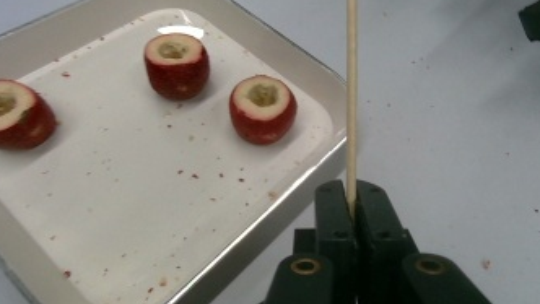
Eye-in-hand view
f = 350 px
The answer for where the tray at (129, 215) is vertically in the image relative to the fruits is down.
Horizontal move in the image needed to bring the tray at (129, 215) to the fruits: right.
